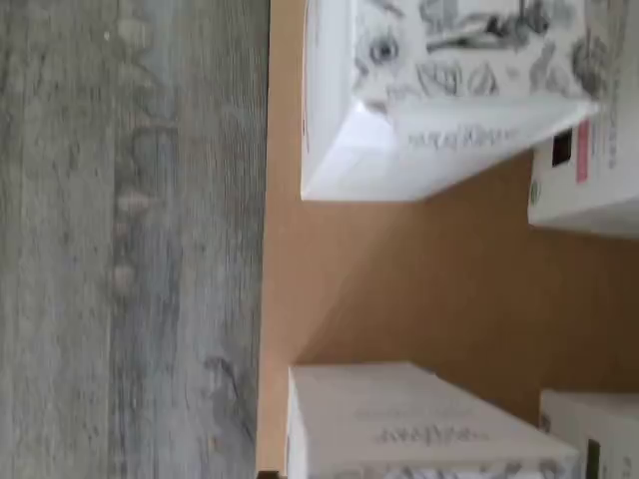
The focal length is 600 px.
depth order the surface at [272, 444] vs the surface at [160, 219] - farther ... surface at [160, 219]
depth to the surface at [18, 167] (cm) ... 37
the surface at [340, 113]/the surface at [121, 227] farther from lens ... surface at [121, 227]
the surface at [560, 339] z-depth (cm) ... 33
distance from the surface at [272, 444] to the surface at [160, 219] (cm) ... 16
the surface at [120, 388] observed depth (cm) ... 37
